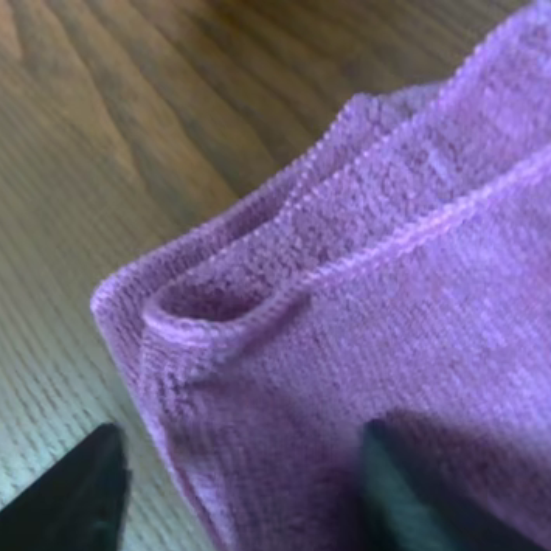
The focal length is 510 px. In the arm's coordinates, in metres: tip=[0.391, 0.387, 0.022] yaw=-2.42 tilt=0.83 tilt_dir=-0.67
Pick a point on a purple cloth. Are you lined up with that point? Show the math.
Purple cloth: pixel (464, 284)
Going straight down, the gripper lands at: (239, 463)
Gap right in the image ≈ 0.049 m
Gap up in the image ≈ 0.036 m
Image right, in the arm's axes = (cos(yaw), sin(yaw)) = (cos(-2.42), sin(-2.42)) = (-0.751, -0.661)
Image up, in the arm's axes = (-sin(yaw), cos(yaw)) = (0.661, -0.751)
Move = gap right × image right + gap up × image up = 0.049 × (-0.751, -0.661) + 0.036 × (0.661, -0.751) = (-0.013, -0.059) m
Goal = tip + move = (0.391, 0.387) + (-0.013, -0.059) = (0.378, 0.328) m
Distance to move = √((-0.013)² + (-0.059)²) = 0.060 m
Lined up (within 0.02 m)? 0.060 ≥ 0.02, so no
